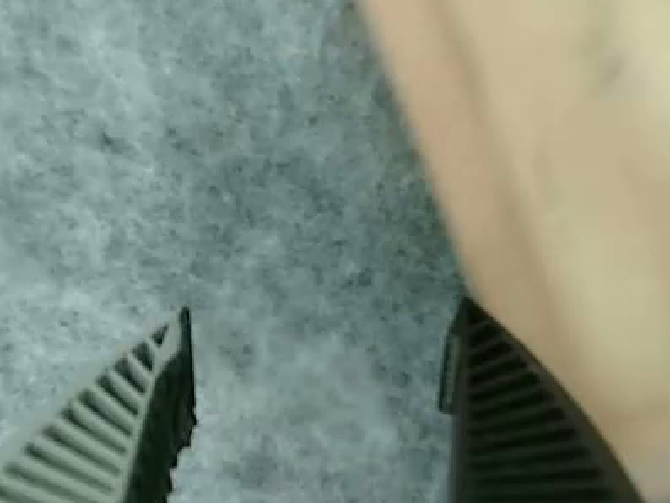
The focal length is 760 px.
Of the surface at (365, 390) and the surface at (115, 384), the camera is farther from the surface at (365, 390).
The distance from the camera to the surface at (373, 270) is thirteen centimetres.
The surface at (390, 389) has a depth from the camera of fourteen centimetres.
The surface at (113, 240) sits thirteen centimetres from the camera.
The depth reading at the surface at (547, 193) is thirteen centimetres.
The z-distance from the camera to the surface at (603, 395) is fourteen centimetres.
